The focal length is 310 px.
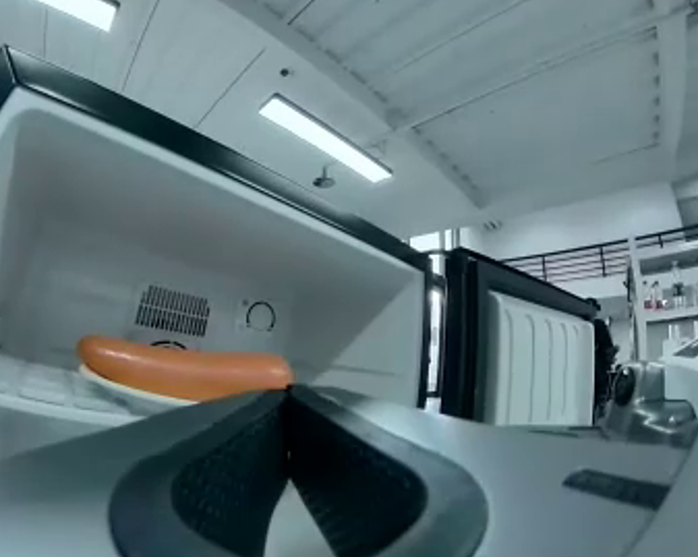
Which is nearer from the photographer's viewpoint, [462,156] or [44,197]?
[44,197]

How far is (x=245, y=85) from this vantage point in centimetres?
191.7

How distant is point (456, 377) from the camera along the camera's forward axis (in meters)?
0.30

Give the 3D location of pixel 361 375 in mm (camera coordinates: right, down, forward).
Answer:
(15, 109, 352)

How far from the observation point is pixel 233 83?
74.52 inches

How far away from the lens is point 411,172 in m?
2.77

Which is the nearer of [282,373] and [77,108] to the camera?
[77,108]

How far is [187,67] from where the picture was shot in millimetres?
1701

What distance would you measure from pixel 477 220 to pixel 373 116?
212.4 centimetres

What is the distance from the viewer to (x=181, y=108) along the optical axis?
212.5cm

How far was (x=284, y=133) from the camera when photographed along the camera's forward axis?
2.47 meters

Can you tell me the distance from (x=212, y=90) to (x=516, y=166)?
280.4 cm

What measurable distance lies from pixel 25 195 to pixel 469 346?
0.39 metres

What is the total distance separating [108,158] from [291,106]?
73.03 inches

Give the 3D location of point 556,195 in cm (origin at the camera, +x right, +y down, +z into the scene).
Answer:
(236.4, -85.7, 326.5)

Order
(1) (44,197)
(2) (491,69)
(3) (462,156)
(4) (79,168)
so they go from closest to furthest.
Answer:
(4) (79,168) → (1) (44,197) → (2) (491,69) → (3) (462,156)

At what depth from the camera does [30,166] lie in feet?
0.38

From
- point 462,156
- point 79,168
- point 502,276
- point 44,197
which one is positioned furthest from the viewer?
point 462,156

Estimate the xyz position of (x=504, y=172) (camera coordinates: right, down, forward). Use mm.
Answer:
(1567, -996, 2934)

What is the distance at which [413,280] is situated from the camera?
339 millimetres

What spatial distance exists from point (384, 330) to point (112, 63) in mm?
2659

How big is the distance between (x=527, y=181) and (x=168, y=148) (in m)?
3.62

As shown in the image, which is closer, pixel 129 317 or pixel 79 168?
pixel 79 168
